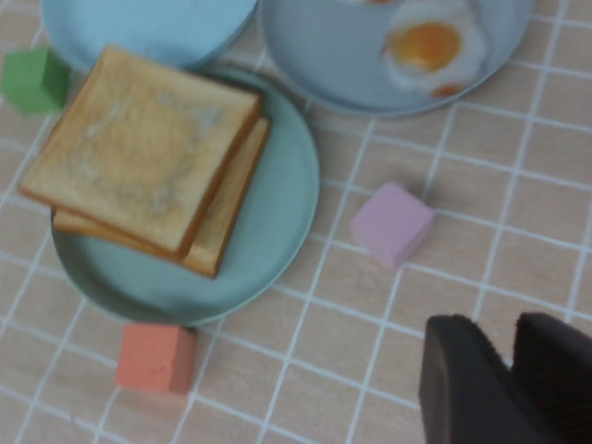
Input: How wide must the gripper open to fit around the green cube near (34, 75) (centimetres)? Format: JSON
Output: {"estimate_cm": 5.1}
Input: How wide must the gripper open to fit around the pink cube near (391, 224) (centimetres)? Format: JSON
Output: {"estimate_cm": 4.1}
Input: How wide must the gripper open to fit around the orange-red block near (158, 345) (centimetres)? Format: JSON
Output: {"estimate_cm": 4.4}
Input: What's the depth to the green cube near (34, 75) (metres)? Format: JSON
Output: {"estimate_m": 0.444}
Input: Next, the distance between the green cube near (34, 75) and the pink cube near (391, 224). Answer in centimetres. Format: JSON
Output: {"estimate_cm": 28.0}
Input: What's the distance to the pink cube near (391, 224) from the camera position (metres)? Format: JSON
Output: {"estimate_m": 0.349}
